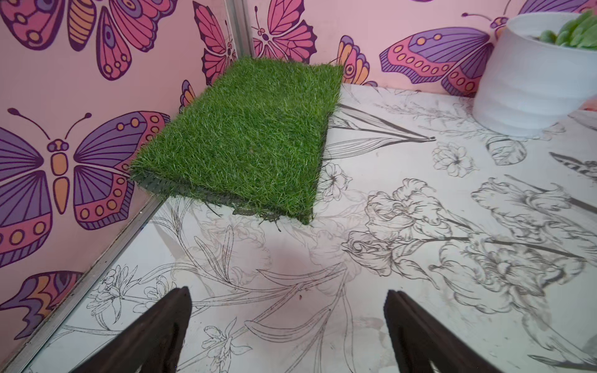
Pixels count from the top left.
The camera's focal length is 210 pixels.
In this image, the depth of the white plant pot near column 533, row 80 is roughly 0.25 meters.
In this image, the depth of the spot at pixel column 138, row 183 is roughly 0.29 meters.
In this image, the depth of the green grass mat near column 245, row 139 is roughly 0.30 meters.
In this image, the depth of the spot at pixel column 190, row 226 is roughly 0.26 meters.
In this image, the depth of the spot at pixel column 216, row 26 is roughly 0.42 meters.
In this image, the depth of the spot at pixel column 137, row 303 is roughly 0.21 meters.
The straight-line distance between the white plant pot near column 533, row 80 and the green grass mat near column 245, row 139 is 0.36 meters.
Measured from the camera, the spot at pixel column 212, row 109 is 0.34 meters away.
